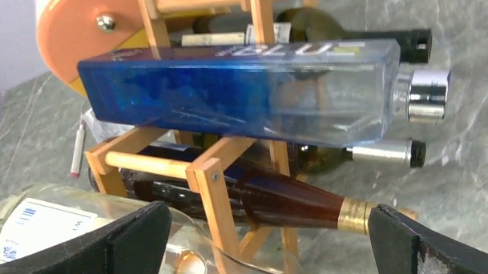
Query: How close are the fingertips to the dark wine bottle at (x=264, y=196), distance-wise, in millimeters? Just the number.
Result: 166
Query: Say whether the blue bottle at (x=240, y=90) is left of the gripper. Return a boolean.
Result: True
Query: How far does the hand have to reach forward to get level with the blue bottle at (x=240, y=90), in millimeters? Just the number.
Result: 118
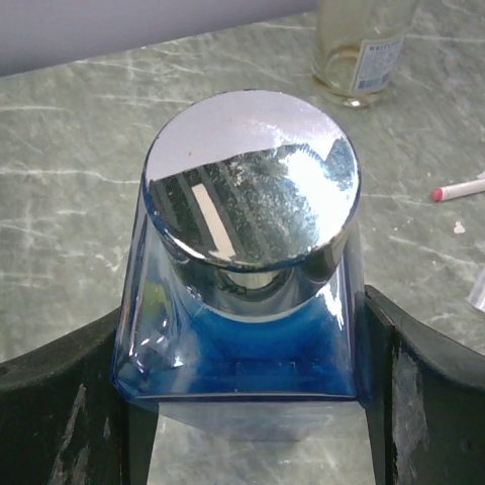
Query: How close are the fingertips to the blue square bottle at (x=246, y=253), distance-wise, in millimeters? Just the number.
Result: 79
